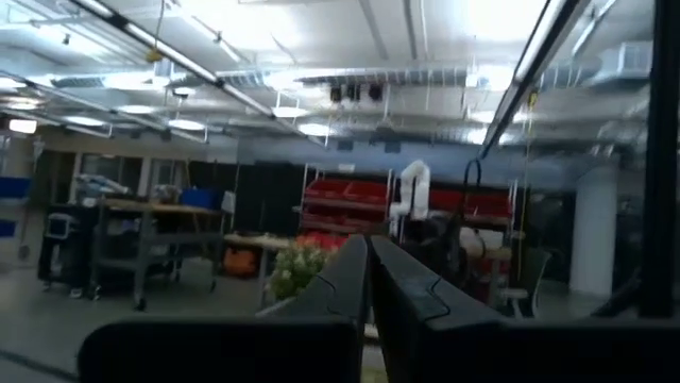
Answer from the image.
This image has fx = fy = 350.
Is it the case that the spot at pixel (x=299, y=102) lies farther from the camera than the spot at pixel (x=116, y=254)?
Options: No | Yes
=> Yes
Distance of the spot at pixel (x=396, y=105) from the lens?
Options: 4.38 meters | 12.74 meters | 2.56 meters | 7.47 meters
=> 4.38 meters
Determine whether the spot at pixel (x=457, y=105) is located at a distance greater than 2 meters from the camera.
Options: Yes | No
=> Yes
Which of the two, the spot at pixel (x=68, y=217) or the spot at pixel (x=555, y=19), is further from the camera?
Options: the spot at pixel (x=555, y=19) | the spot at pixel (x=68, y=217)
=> the spot at pixel (x=68, y=217)
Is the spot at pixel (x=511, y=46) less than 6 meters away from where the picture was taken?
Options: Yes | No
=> Yes
